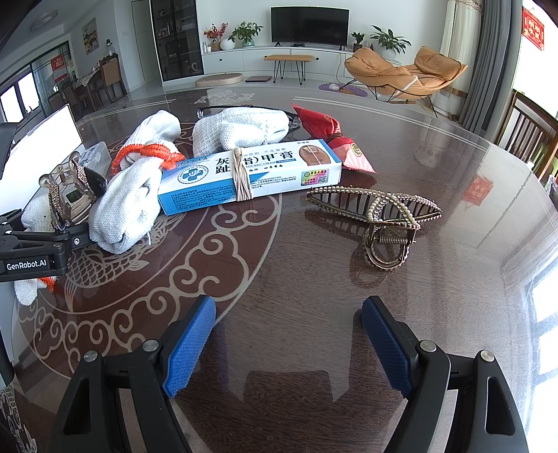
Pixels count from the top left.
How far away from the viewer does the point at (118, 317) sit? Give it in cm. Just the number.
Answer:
11.9
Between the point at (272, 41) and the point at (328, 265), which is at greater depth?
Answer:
point at (272, 41)
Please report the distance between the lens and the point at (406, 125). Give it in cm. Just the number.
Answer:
28.9
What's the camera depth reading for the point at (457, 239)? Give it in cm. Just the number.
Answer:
15.4
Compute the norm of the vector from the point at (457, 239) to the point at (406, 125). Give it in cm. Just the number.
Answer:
21.6
